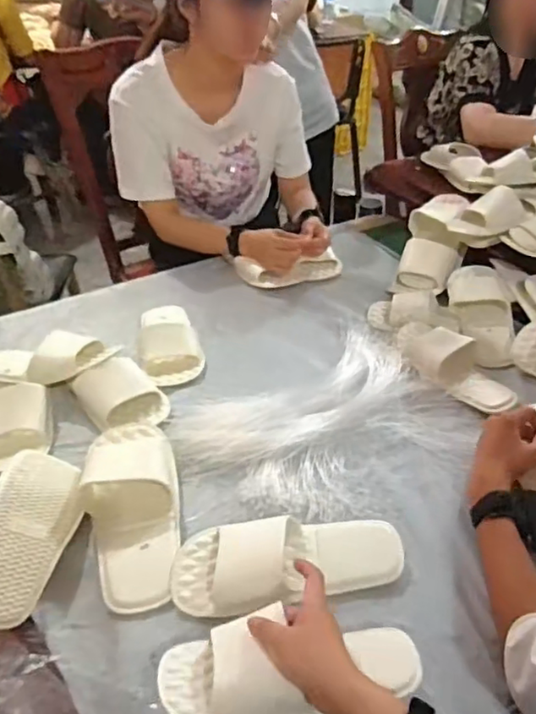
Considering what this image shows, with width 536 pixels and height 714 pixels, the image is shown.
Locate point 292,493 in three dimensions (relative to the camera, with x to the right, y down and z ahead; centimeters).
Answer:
(3.2, 17.0, 73.4)

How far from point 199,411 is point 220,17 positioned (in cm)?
68.5

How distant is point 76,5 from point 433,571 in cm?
212.0

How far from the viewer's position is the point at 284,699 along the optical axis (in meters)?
0.484

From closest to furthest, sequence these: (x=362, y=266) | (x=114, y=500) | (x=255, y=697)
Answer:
(x=255, y=697) < (x=114, y=500) < (x=362, y=266)

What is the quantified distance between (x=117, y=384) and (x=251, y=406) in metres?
0.193

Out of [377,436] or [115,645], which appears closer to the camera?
[115,645]

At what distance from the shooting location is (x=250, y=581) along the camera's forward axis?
0.621m

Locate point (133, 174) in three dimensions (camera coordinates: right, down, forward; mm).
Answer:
(-248, -345, 1207)

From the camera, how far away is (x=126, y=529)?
709mm

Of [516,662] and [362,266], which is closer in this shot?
[516,662]

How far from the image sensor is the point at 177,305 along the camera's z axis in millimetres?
1071

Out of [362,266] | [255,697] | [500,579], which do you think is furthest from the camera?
[362,266]

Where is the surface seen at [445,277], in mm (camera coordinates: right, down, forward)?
(323, -143, 1049)

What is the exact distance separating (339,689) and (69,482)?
42.0 centimetres

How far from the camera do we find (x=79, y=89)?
1490 millimetres

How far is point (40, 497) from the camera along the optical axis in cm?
71.4

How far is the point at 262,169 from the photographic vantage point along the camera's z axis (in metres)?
1.263

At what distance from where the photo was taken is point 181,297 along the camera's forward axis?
3.572ft

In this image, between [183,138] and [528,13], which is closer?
[183,138]

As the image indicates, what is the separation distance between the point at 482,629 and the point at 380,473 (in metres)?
0.230

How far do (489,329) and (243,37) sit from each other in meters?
0.663

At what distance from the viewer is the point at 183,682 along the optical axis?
0.529m
